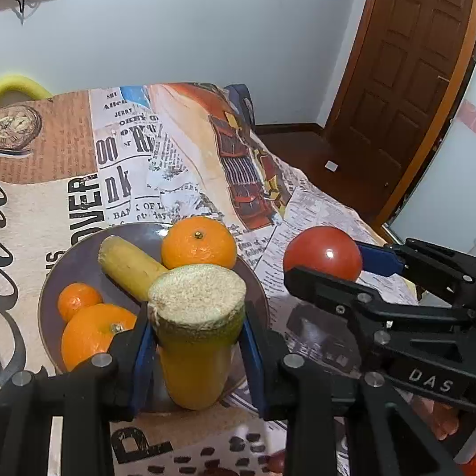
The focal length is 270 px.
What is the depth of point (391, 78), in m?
1.258
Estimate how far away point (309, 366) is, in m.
0.072
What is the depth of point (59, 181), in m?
0.324
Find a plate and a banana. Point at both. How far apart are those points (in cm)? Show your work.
Plate: pixel (64, 272), depth ≈ 22.2 cm
Banana: pixel (132, 268), depth ≈ 21.6 cm
Difference in the image plane ≈ 6.6 cm
Depth difference = 22.2 − 21.6 = 0.6 cm
Straight-line distance = √(difference in the image plane² + depth difference²) = √(6.6² + 0.6²) = 6.6 cm
